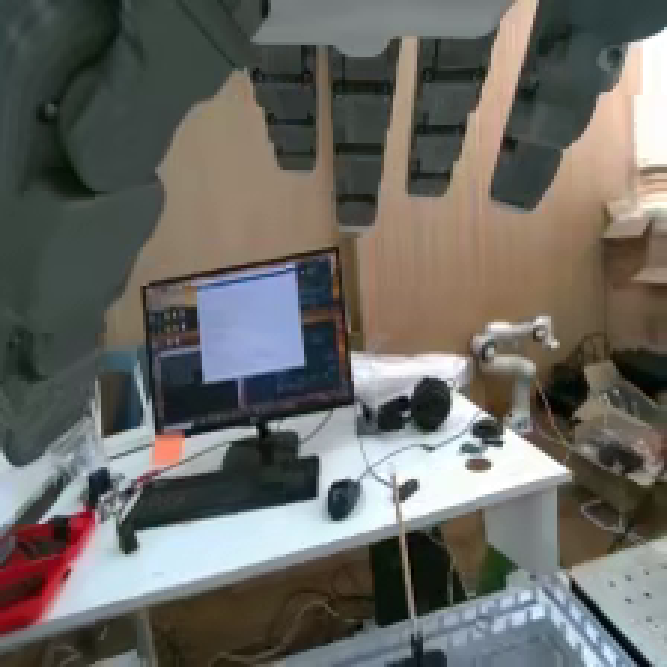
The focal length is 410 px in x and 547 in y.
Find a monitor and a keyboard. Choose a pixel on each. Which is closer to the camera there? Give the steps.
Monitor: pixel (254, 343), depth ≈ 108.8 cm
Keyboard: pixel (212, 495), depth ≈ 93.3 cm
Compare the depths: 93.3 < 108.8
Answer: keyboard
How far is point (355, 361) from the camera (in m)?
1.19
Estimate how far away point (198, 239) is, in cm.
265.0
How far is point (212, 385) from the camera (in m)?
1.08
